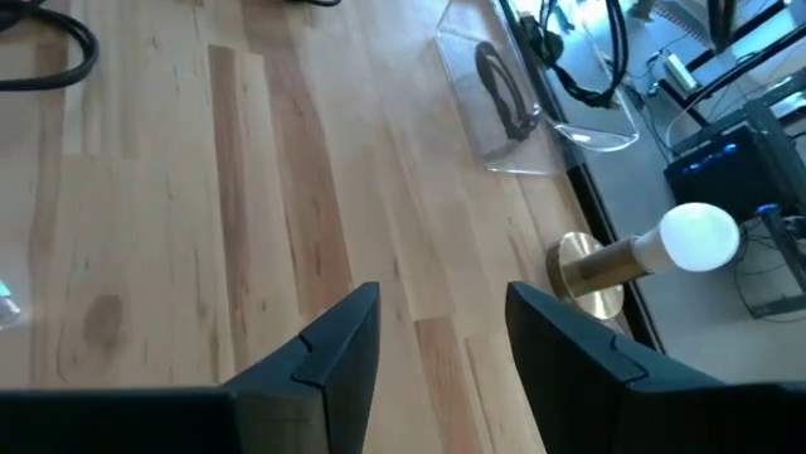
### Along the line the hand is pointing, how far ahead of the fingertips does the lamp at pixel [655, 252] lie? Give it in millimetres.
234 mm more.

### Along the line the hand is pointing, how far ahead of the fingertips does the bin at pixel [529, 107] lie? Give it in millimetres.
334 mm more.

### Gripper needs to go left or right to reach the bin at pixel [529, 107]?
Should be right.

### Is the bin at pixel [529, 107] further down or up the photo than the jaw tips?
The bin at pixel [529, 107] is further up in the photo.

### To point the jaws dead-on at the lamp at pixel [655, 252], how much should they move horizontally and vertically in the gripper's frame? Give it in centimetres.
Move 20.6 cm right and 9.1 cm down.

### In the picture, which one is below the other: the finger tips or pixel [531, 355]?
Pixel [531, 355] appears below the finger tips in the picture.

